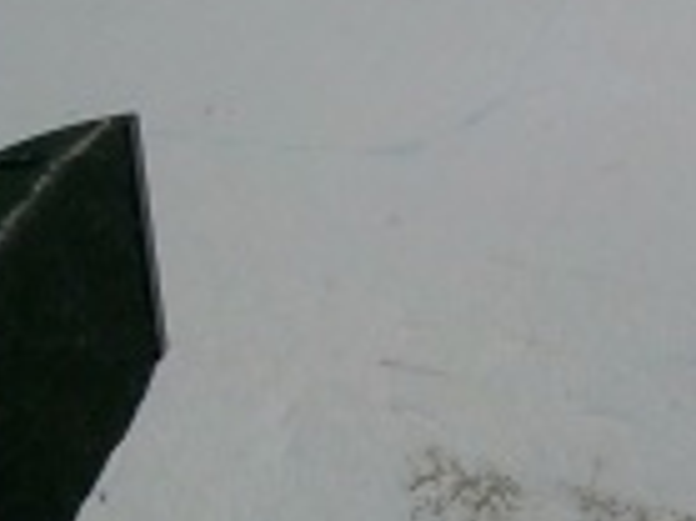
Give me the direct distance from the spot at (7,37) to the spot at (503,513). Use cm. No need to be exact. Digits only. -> 25
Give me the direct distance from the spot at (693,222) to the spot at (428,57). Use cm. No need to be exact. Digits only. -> 11
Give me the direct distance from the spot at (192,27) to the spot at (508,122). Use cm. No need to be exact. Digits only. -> 12
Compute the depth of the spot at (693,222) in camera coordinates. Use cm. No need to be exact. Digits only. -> 23
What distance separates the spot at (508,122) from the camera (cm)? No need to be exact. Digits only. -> 27
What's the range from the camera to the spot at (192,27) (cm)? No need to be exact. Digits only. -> 35
